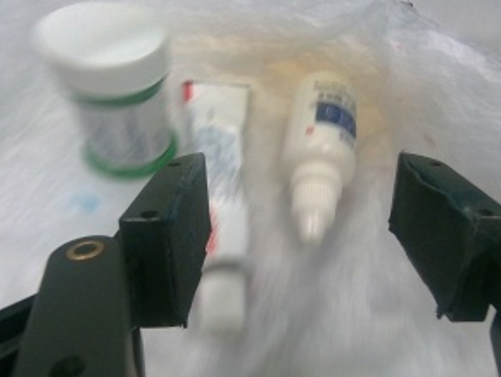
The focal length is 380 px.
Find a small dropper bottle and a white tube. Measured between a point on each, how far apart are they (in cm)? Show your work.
Small dropper bottle: at (318, 137), depth: about 15.6 cm
White tube: at (218, 163), depth: about 14.9 cm
Difference in the image plane: about 4.2 cm
Depth difference = 15.6 - 14.9 = 0.7 cm
Total distance = sqrt(difference in the image plane^2 + depth difference^2) = sqrt(4.2^2 + 0.7^2) = 4.3 cm
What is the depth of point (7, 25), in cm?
19.8
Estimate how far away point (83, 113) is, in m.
0.133
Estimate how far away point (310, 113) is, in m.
0.167
